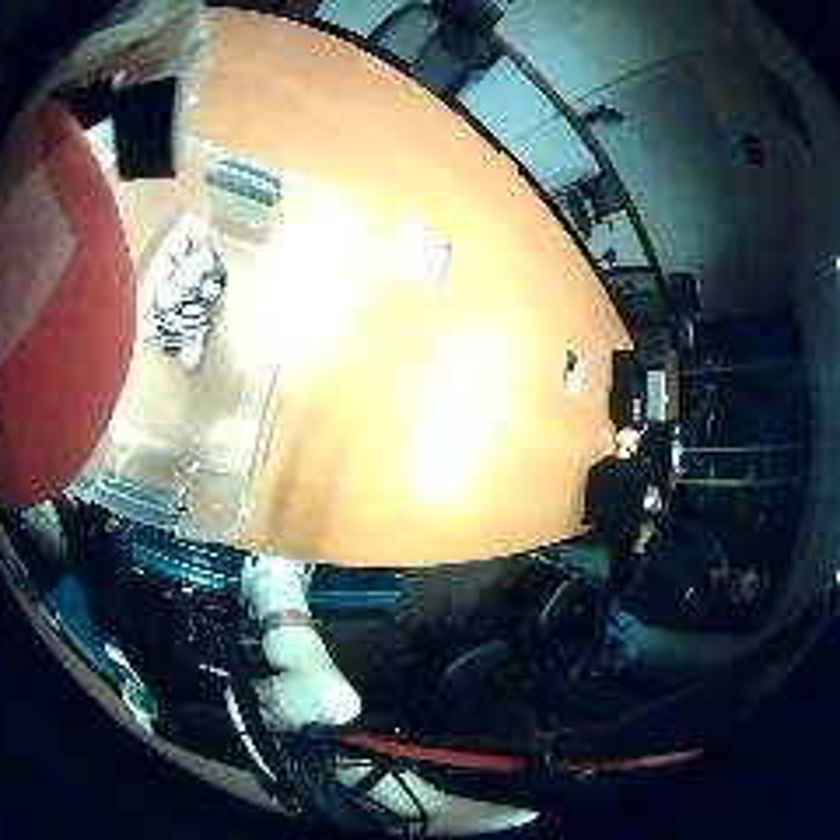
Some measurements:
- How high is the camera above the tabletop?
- It's 48.1 cm up.
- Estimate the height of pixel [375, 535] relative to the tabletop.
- Its height is 0.0 cm.
